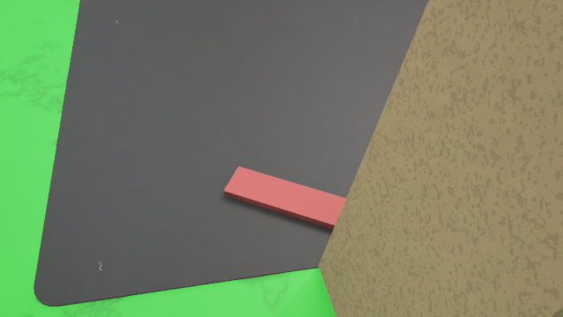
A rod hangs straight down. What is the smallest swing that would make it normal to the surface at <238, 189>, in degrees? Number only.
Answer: 1
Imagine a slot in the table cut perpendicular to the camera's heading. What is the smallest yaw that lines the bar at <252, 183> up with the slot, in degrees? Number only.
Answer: 22
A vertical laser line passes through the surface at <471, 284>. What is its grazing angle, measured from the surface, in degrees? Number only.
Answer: 12
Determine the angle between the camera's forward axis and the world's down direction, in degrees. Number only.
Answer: 44
